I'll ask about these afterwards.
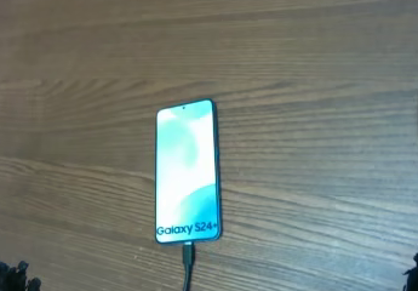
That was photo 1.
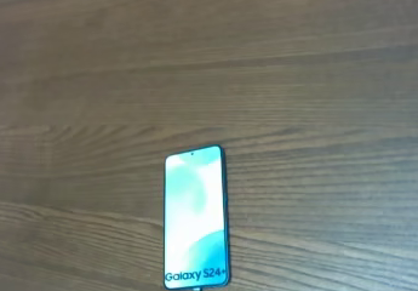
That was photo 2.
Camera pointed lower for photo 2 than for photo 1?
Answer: no
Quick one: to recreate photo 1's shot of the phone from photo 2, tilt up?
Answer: no
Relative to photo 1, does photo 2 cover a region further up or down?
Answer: up
